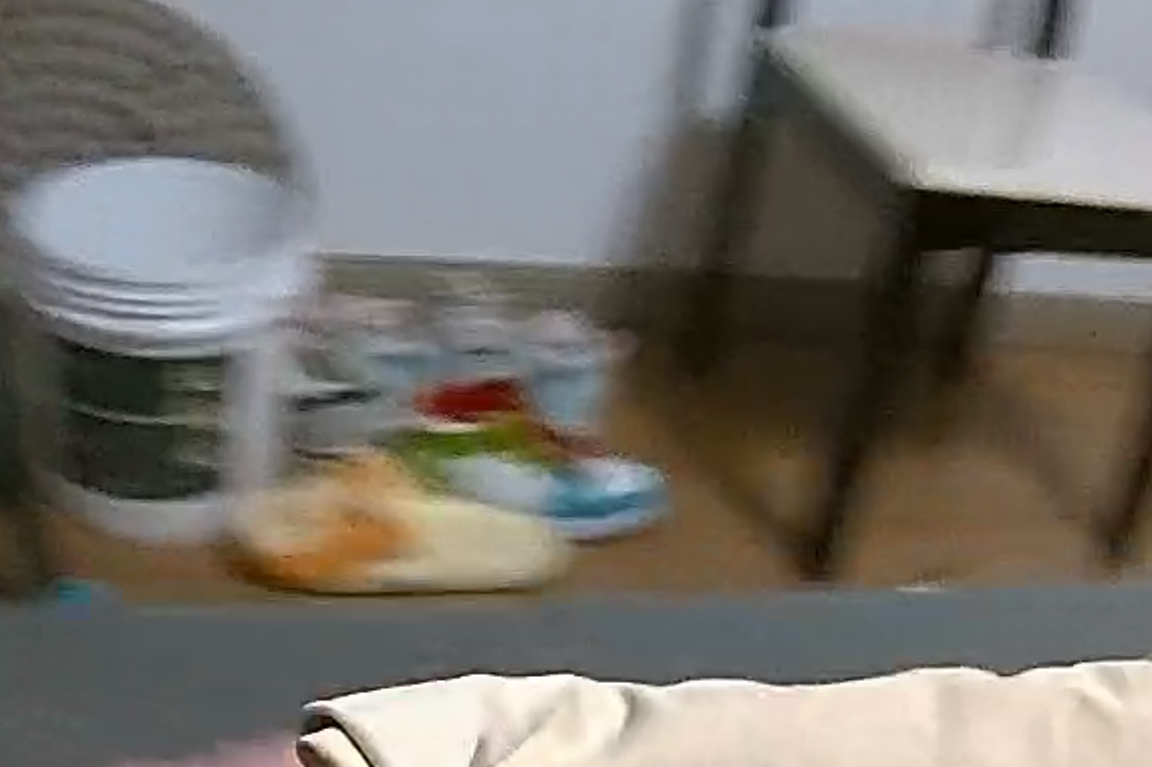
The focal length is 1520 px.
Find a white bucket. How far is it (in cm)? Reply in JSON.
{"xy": [162, 268], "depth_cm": 115.1}
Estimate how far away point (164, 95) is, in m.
1.438
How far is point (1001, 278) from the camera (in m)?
1.694
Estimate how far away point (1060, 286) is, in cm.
172.5
